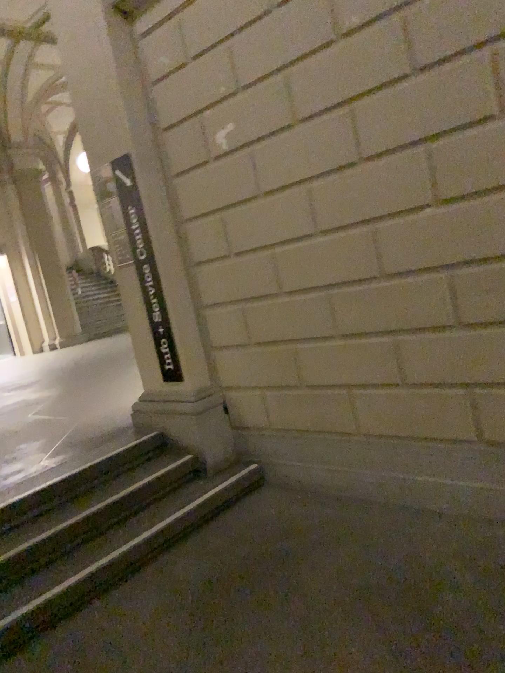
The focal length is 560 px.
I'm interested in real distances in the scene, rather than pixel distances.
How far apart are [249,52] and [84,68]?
4.30ft

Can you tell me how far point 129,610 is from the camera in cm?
250

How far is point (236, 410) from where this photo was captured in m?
3.65

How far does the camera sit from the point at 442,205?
8.00ft

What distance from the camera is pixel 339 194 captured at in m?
2.77

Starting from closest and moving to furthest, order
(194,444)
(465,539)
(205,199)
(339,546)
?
(465,539) → (339,546) → (205,199) → (194,444)

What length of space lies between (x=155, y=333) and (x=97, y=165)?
1.21 metres

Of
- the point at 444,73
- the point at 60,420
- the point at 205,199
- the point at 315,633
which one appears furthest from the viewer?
the point at 60,420

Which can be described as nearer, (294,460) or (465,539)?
(465,539)

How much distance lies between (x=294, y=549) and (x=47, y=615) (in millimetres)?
1175

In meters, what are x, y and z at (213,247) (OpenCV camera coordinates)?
(-0.24, -0.51, 3.45)

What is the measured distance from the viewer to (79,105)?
3.77 metres

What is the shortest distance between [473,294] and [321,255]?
0.81 meters

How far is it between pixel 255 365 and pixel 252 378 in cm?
10

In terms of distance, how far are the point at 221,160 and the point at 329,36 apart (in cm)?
91

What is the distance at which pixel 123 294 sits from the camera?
3.88 metres

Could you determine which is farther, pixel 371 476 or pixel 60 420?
pixel 60 420

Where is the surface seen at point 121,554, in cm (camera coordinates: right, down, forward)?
(-65, 113, 280)

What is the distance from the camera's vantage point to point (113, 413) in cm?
475

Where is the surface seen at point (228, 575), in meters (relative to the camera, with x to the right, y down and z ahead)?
(-0.10, 1.15, 2.60)

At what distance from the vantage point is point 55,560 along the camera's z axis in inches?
111

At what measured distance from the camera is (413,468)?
287cm

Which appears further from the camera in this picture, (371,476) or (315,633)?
(371,476)
